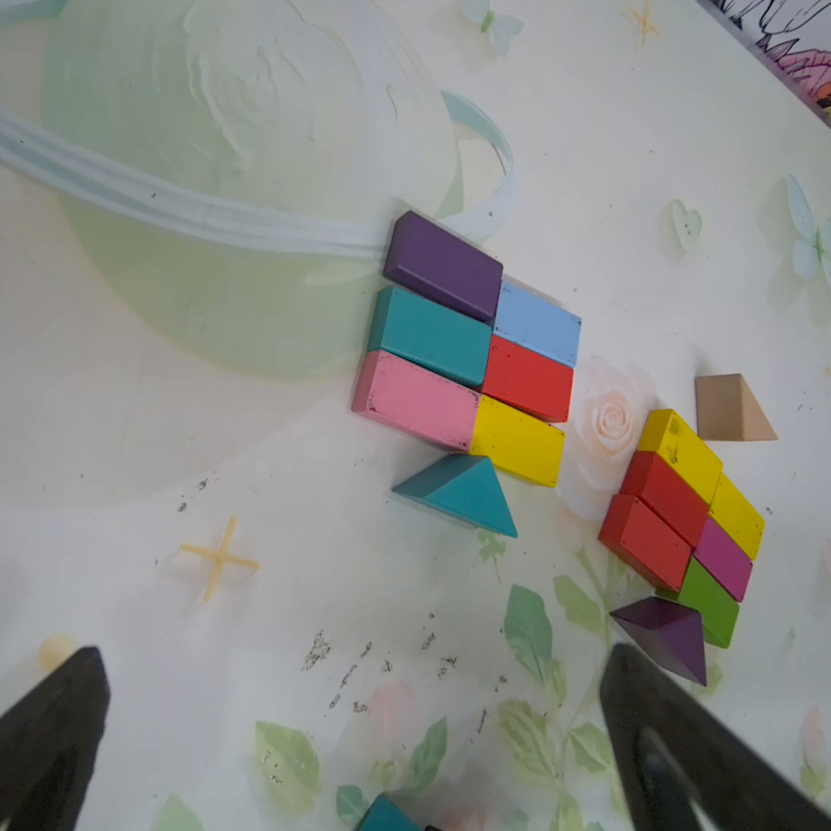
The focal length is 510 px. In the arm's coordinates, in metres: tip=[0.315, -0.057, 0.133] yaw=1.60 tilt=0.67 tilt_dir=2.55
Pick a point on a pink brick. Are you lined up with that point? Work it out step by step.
Pink brick: at (409, 398)
Spot straight below the gripper: (233, 541)
Error right in the image ≈ 0.078 m
Error up in the image ≈ 0.057 m
Image right, in the arm's axes = (cos(yaw), sin(yaw)) = (cos(1.60), sin(1.60)) = (-0.029, 1.000)
Image up, in the arm's axes = (-sin(yaw), cos(yaw)) = (-1.000, -0.029)
Move = error right * image right + error up * image up = 0.078 * (-0.029, 1.000) + 0.057 * (-1.000, -0.029) = (-0.059, 0.076) m
Target = tip + move = (0.315, -0.057) + (-0.059, 0.076) = (0.256, 0.019) m
Distance to move = sqrt((-0.059)^2 + 0.076^2) = 0.096 m
Lined up (within 0.02 m)? 0.096 >= 0.02, so no
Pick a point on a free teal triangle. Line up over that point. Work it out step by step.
Free teal triangle: at (459, 486)
Spot straight below the gripper: (233, 541)
Error right in the image ≈ 0.095 m
Error up in the image ≈ 0.018 m
Image right, in the arm's axes = (cos(yaw), sin(yaw)) = (cos(1.60), sin(1.60)) = (-0.029, 1.000)
Image up, in the arm's axes = (-sin(yaw), cos(yaw)) = (-1.000, -0.029)
Move = error right * image right + error up * image up = 0.095 * (-0.029, 1.000) + 0.018 * (-1.000, -0.029) = (-0.021, 0.094) m
Target = tip + move = (0.315, -0.057) + (-0.021, 0.094) = (0.294, 0.037) m
Distance to move = sqrt((-0.021)^2 + 0.094^2) = 0.096 m
Already lined up (within 0.02 m)? 0.096 >= 0.02, so no
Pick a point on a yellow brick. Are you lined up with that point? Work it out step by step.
Yellow brick: at (514, 439)
Spot straight below the gripper: (233, 541)
Error right in the image ≈ 0.141 m
Error up in the image ≈ 0.038 m
Image right, in the arm's axes = (cos(yaw), sin(yaw)) = (cos(1.60), sin(1.60)) = (-0.029, 1.000)
Image up, in the arm's axes = (-sin(yaw), cos(yaw)) = (-1.000, -0.029)
Move = error right * image right + error up * image up = 0.141 * (-0.029, 1.000) + 0.038 * (-1.000, -0.029) = (-0.042, 0.140) m
Target = tip + move = (0.315, -0.057) + (-0.042, 0.140) = (0.273, 0.083) m
Distance to move = sqrt((-0.042)^2 + 0.140^2) = 0.146 m
Lined up (within 0.02 m)? 0.146 >= 0.02, so no
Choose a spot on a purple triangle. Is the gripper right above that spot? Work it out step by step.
Purple triangle: at (664, 627)
Spot straight below the gripper: (233, 541)
Error right in the image ≈ 0.233 m
Error up in the image ≈ -0.062 m
Image right, in the arm's axes = (cos(yaw), sin(yaw)) = (cos(1.60), sin(1.60)) = (-0.029, 1.000)
Image up, in the arm's axes = (-sin(yaw), cos(yaw)) = (-1.000, -0.029)
Move = error right * image right + error up * image up = 0.233 * (-0.029, 1.000) + (-0.062) * (-1.000, -0.029) = (0.055, 0.235) m
Target = tip + move = (0.315, -0.057) + (0.055, 0.235) = (0.370, 0.178) m
Distance to move = sqrt(0.055^2 + 0.235^2) = 0.241 m
Lined up (within 0.02 m)? 0.241 >= 0.02, so no
